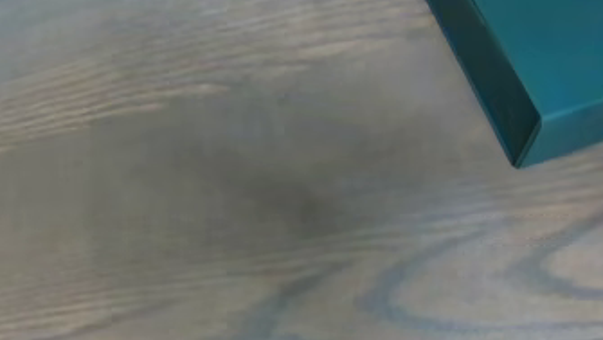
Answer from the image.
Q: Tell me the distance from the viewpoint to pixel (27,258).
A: 48.8 cm
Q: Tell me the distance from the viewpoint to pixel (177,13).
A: 57.7 cm
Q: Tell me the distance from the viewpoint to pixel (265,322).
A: 44.4 cm
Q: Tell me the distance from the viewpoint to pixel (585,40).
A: 41.2 cm
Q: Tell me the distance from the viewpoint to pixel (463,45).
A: 49.0 cm
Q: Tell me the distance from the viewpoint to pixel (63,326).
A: 45.9 cm
